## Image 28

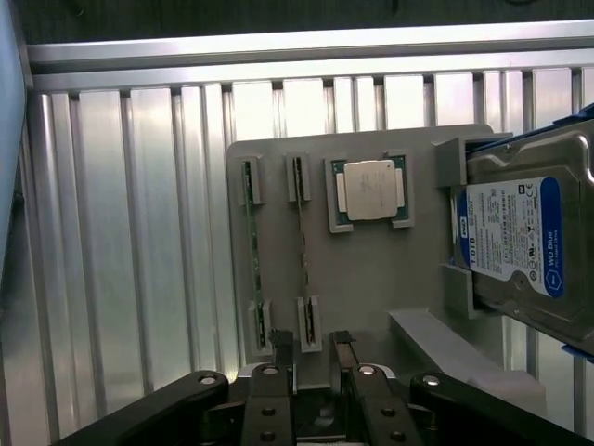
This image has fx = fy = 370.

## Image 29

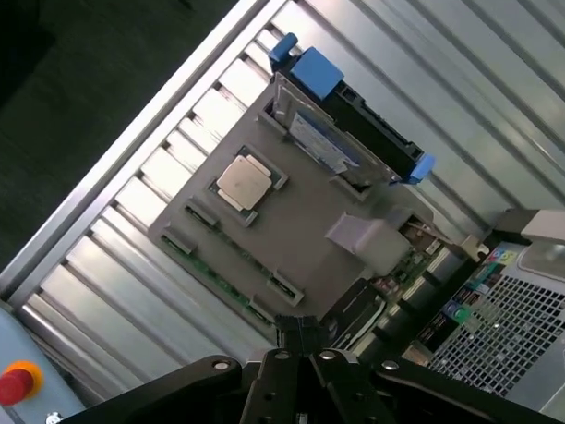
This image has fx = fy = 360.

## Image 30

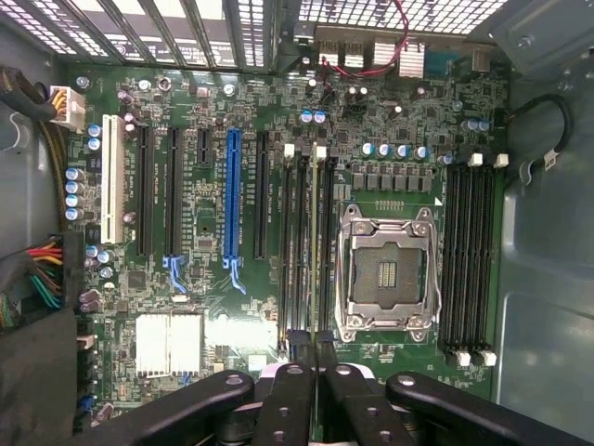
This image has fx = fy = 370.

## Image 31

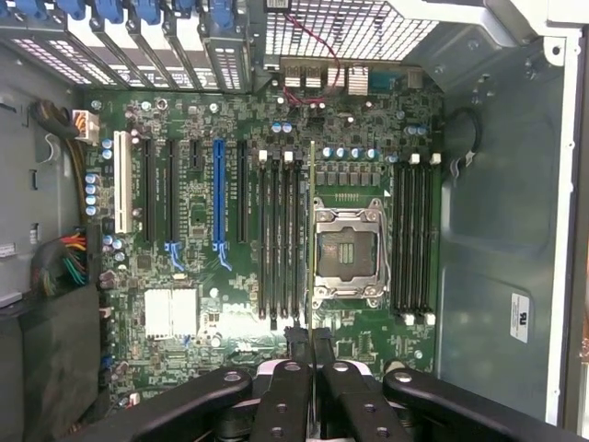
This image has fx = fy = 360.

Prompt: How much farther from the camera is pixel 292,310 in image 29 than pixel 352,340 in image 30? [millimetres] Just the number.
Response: 91

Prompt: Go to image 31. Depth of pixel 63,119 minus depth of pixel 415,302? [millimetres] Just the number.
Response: -74

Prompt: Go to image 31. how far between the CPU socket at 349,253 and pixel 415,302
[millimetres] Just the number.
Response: 80

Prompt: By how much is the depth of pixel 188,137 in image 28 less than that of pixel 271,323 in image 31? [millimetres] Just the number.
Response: 47

